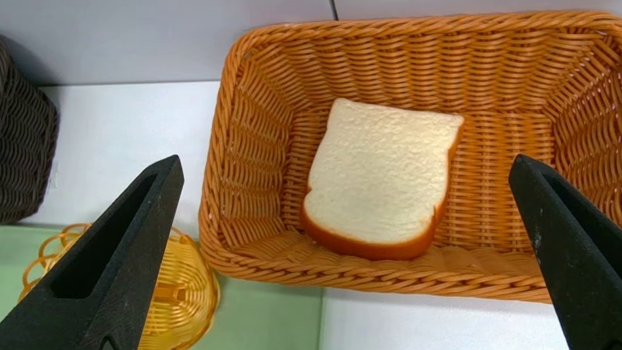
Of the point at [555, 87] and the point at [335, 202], the point at [555, 87] is lower.
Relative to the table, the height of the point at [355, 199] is 7 centimetres.
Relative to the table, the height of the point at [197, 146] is 0 centimetres.
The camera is 37 centimetres above the table.
